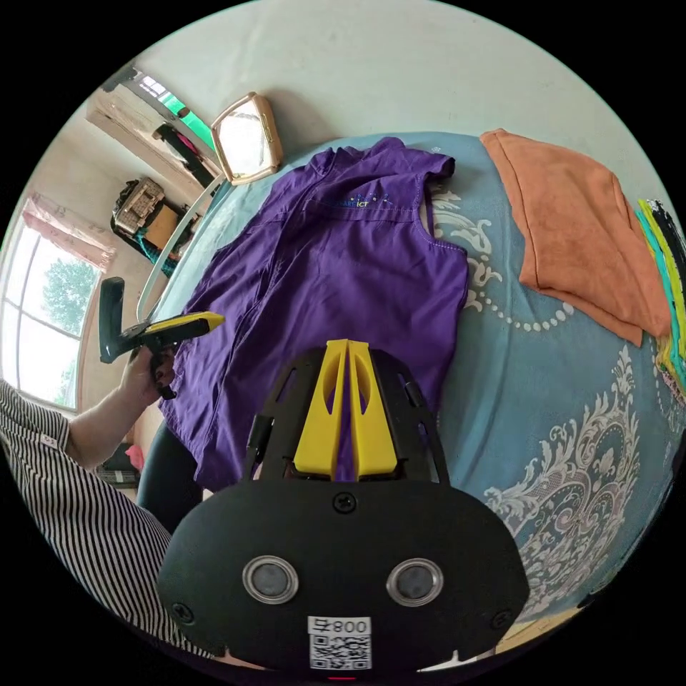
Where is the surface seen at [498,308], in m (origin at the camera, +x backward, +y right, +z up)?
(-0.220, 0.208, 0.057)

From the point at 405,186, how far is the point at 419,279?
20.3 cm

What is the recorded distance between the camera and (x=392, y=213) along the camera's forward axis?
1.040 ft

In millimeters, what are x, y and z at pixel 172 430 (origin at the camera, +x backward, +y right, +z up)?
(-390, -459, -213)

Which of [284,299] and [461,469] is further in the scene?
[284,299]

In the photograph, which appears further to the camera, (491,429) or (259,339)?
(259,339)

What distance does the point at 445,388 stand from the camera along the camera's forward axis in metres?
0.225

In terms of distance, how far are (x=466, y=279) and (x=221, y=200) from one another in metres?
1.153

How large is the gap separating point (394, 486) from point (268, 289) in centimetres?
40.6

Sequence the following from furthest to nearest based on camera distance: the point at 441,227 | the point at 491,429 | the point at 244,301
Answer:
the point at 244,301 → the point at 441,227 → the point at 491,429

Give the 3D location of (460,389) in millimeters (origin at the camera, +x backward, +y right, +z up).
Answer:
(-218, 141, -47)

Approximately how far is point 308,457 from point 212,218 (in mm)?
1141

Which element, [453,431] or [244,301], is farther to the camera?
[244,301]

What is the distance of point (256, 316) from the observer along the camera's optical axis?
0.358 meters

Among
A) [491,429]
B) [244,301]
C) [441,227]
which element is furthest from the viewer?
[244,301]

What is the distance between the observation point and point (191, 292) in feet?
1.888

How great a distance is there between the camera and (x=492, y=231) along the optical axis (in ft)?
0.804

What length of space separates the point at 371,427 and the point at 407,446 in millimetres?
15

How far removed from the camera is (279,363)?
1.067 ft

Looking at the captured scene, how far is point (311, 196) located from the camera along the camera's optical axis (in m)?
0.343

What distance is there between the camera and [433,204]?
29.6 centimetres

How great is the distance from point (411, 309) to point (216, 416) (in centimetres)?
41.0

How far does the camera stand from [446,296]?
0.817ft
